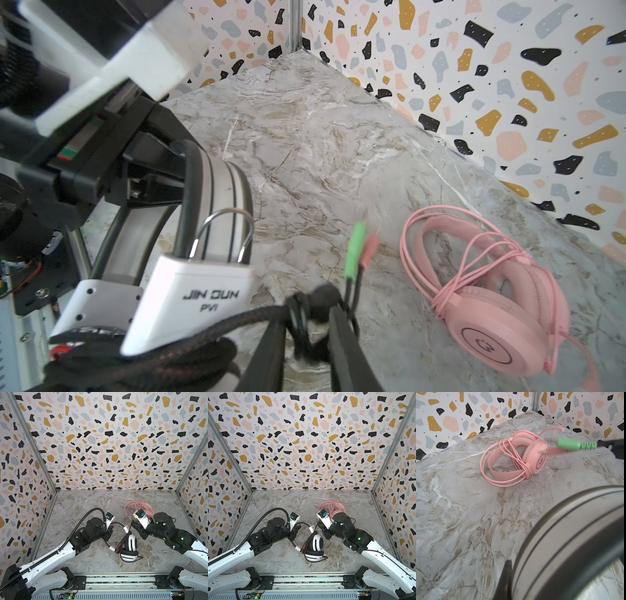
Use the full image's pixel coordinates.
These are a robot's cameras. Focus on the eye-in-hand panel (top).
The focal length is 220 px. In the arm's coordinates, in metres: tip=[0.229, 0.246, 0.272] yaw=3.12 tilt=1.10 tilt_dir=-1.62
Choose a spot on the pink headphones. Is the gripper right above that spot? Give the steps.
Pink headphones: at (491, 306)
Where the gripper would land: (306, 319)
Gap right in the image ≈ 0.229 m
Gap up in the image ≈ 0.037 m
Image right, in the arm's axes = (cos(yaw), sin(yaw)) = (cos(3.12), sin(3.12)) = (-1.000, 0.022)
Image up, in the arm's axes = (-sin(yaw), cos(yaw)) = (-0.022, -1.000)
Move = gap right × image right + gap up × image up = 0.229 × (-1.000, 0.022) + 0.037 × (-0.022, -1.000) = (-0.230, -0.032) m
Target = tip + move = (0.229, 0.246) + (-0.230, -0.032) = (-0.001, 0.214) m
Length of the move = √((-0.230)² + (-0.032)²) = 0.232 m
Lined up (within 0.02 m)? 0.232 ≥ 0.02, so no
